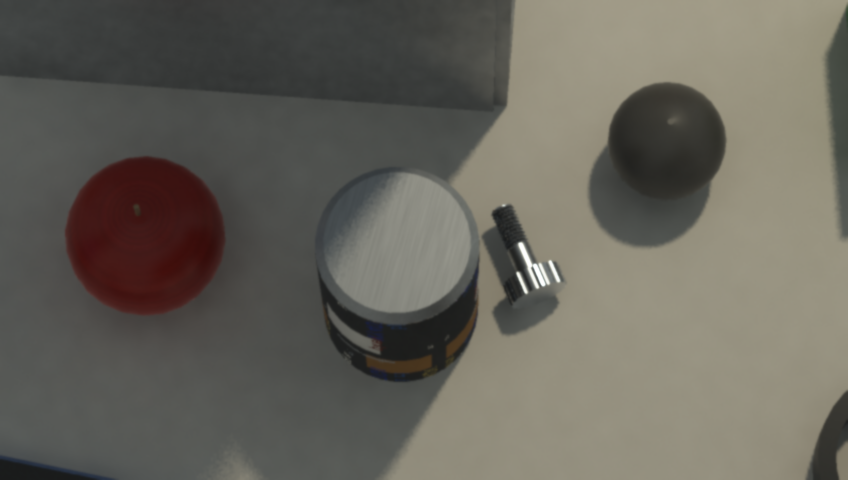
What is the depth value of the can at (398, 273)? 141 centimetres
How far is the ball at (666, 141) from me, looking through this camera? 148 centimetres
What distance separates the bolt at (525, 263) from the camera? 150 centimetres
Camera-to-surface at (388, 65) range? 149 centimetres
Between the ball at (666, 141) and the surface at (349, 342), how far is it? 18 centimetres
